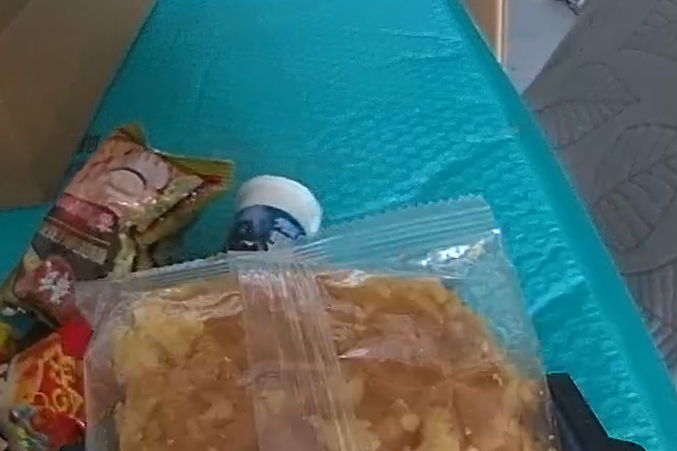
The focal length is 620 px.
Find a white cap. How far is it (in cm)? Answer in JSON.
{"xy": [278, 192], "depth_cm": 22.6}
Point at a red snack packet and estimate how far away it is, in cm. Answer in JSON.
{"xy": [32, 401], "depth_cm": 17.0}
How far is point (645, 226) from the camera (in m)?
0.413
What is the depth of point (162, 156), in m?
0.223
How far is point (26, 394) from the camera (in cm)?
17.0
